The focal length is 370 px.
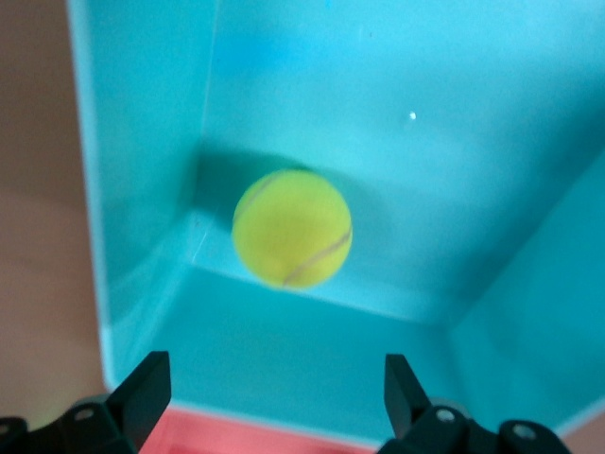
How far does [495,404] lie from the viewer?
0.24 metres

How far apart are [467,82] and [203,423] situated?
1.426 feet

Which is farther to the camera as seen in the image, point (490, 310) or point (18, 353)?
point (18, 353)

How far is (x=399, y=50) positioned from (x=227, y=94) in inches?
3.64

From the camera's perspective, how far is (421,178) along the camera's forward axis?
0.22 m

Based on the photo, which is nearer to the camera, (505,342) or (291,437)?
(505,342)

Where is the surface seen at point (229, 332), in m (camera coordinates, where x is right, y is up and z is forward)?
(-0.052, -0.071, 0.249)

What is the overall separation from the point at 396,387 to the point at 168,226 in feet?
0.47

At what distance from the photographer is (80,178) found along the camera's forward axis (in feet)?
0.78

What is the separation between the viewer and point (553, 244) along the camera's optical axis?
0.22m

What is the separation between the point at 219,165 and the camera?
0.23m

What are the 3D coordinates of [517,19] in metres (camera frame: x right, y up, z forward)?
(0.100, 0.099, 0.171)

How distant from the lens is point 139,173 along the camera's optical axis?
0.15m

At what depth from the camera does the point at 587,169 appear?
0.692ft

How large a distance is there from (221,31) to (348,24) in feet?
0.20

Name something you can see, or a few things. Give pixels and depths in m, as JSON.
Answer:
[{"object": "ball", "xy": [291, 241], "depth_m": 0.191}]

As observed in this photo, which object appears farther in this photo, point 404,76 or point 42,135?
point 42,135

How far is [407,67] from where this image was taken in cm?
18.7
